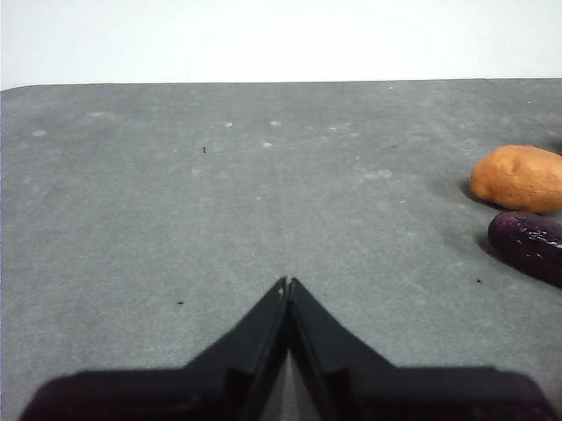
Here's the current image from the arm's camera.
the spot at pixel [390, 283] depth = 11 in.
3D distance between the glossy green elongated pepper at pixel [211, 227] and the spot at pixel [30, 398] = No glossy green elongated pepper in this image.
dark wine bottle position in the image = Dark wine bottle not visible.
